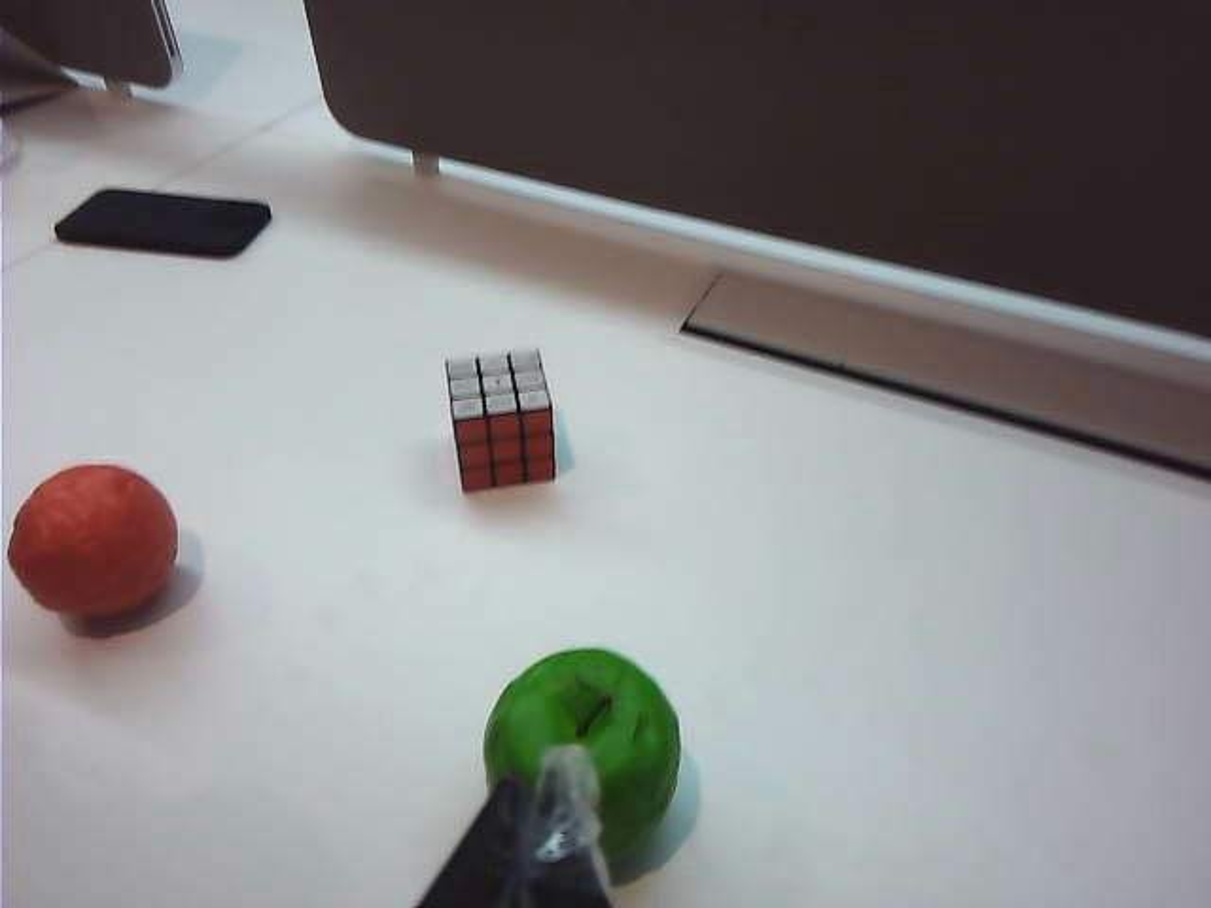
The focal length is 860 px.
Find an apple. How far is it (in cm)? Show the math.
Position in the image: (591, 698)
Edges: (506, 690), (672, 792)
Apparent size = √((672 − 506)² + (792 − 690)²) = 195 px
Actual size ≈ 7.8 cm
Distance = focal length × actual size ÷ apparent size = 860 × 7.8 ÷ 195 = 34.4 cm
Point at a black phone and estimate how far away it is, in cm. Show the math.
Position in the image: (123, 218)
Edges: (68, 214), (260, 231)
Apparent size = √((260 − 68)² + (231 − 214)²) = 193 px
Actual size ≈ 16.7 cm
Distance = focal length × actual size ÷ apparent size = 860 × 16.7 ÷ 193 = 74.4 cm
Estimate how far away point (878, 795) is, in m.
0.393
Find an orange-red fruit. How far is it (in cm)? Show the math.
Position in the image: (95, 530)
Edges: (92, 466), (92, 613)
Apparent size = 613 − 466 = 147 px
Actual size ≈ 7.3 cm
Distance = focal length × actual size ÷ apparent size = 860 × 7.3 ÷ 147 = 42.7 cm
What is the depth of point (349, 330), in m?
0.646
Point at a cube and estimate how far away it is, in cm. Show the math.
Position in the image: (498, 392)
Edges: (493, 354), (512, 483)
Apparent size = √((512 − 493)² + (483 − 354)²) = 130 px
Actual size ≈ 8.0 cm
Distance = focal length × actual size ÷ apparent size = 860 × 8.0 ÷ 130 = 52.9 cm
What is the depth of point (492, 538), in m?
0.500
